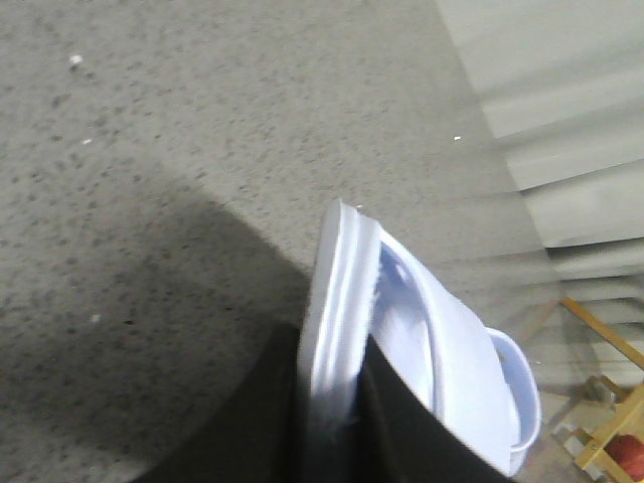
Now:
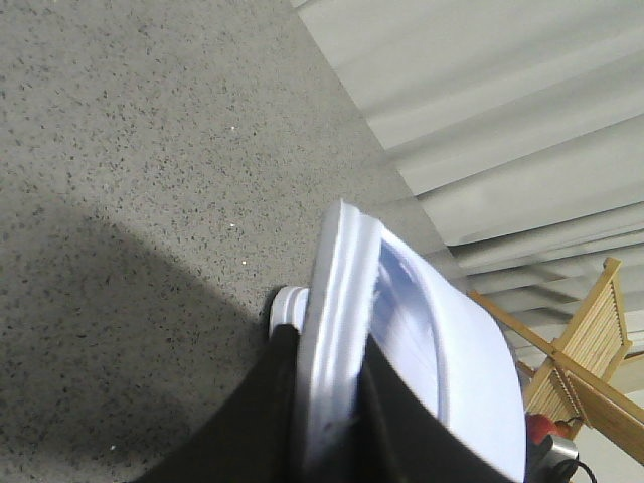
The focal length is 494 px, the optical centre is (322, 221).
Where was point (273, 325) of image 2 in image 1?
hidden
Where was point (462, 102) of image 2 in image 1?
[594, 91]
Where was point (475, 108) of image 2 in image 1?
[608, 99]
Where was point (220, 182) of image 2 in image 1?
[357, 158]
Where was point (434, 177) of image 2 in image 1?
[545, 172]
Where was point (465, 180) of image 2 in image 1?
[578, 178]
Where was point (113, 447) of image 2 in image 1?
hidden
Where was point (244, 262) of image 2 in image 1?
hidden
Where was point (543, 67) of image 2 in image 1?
out of view
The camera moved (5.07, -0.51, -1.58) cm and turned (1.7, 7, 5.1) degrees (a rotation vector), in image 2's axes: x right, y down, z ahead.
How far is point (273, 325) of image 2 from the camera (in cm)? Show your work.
In image 1: hidden, so can't triangulate
Estimated depth: about 35.1 cm
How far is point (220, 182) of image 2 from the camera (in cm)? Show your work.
In image 1: (357, 158)
Lens distortion: small
Corrected for the turn = (357, 158) rotated by (-1.7, -7, -5.1) degrees = (292, 173)
Parallax in x = 292 - 220 = 72 px
Pixels from centre = 292 - 322 = -30 px
Depth = (focal length * move right - pixels from centre * move ahead) / parallax = (494 * 5.07 - (-30) * (-1.58)) / 72 = (2504.58 - 47.4) / 72 = 2457.18 / 72 = 34.1 cm
